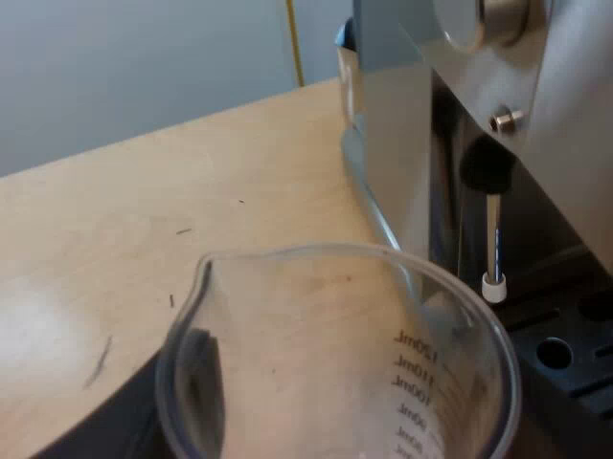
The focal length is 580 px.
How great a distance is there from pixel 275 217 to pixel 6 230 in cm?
24.6

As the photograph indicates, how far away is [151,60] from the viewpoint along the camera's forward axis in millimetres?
988

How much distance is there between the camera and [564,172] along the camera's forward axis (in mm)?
174

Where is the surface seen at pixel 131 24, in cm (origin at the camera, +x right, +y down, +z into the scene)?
(-29.2, -35.2, 93.7)

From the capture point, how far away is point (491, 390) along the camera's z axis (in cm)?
9.2

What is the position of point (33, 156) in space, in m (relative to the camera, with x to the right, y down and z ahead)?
(-0.508, -0.159, 1.059)

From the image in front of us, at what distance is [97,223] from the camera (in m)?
0.52

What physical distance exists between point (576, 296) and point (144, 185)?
1.231 ft

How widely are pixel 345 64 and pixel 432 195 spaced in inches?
8.50

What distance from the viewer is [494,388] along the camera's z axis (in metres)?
0.09

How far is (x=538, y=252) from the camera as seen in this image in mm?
359

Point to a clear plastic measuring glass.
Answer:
(383, 316)

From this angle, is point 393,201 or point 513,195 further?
point 393,201

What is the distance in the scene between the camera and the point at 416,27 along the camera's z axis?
9.86 inches

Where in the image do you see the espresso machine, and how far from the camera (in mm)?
(536, 124), 181 mm

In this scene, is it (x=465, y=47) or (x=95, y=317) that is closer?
(x=465, y=47)

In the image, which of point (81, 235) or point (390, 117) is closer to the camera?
point (390, 117)

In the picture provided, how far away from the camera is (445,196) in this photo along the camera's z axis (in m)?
0.30

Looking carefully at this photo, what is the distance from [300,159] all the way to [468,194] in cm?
25.8
